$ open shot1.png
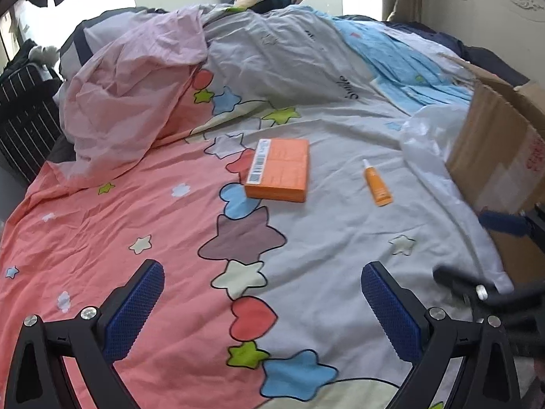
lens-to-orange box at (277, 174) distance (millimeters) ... 301
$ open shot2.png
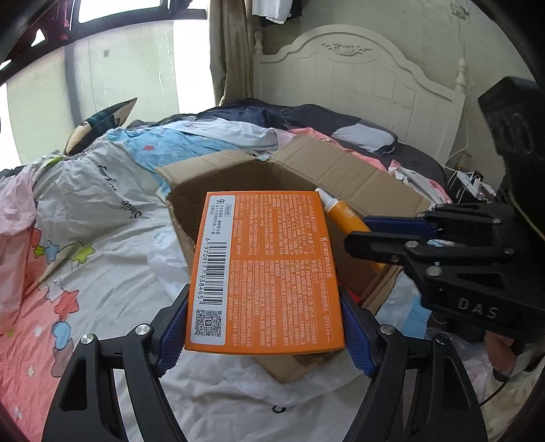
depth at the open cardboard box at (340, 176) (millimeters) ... 251
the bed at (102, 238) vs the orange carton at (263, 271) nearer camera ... orange carton
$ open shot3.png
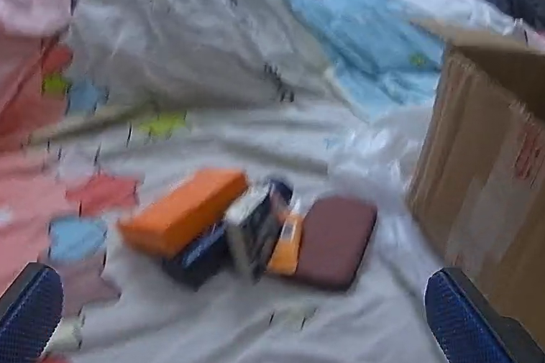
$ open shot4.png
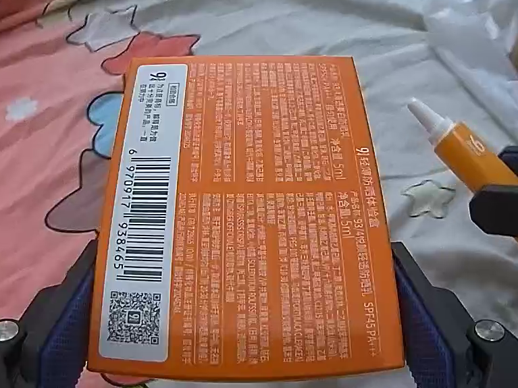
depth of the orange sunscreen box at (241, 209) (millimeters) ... 104
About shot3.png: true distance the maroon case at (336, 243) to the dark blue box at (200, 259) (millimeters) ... 113
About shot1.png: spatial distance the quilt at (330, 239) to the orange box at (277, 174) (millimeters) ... 103
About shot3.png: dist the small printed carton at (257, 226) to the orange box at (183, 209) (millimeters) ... 62
